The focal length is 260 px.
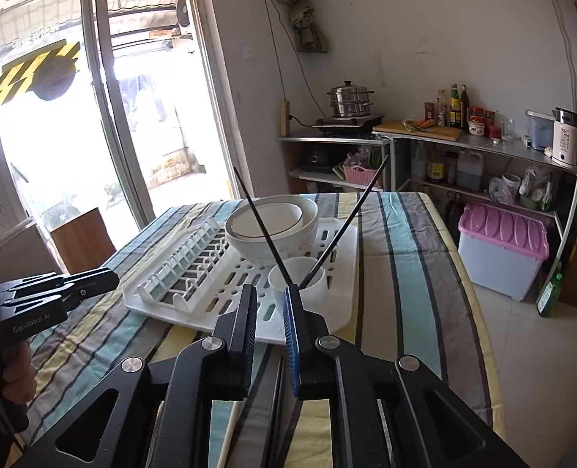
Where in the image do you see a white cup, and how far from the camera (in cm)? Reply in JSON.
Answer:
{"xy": [299, 276], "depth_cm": 32.8}

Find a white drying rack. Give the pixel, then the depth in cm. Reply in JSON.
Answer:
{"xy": [337, 307], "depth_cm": 31.6}

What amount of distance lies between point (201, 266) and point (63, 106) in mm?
1184

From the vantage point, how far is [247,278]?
41.3 centimetres

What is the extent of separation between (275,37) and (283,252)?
1.616m

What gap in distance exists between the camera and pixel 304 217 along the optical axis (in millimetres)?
418

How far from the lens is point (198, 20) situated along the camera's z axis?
1064 millimetres

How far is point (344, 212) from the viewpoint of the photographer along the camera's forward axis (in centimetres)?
55.9

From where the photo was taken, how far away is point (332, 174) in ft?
5.229

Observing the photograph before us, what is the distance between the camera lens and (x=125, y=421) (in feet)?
0.136

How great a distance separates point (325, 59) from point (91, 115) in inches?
61.22

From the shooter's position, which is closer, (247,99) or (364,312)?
(364,312)

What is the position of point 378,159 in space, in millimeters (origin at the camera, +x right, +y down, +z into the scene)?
(488, -395, 1299)

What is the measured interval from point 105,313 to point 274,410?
34.9cm

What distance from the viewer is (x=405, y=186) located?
4.692 feet

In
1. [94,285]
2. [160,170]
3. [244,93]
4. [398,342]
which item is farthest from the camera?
[160,170]

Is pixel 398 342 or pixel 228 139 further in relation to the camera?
pixel 228 139

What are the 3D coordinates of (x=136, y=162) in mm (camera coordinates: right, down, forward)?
(-763, -364, 1121)

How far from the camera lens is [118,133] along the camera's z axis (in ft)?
3.318
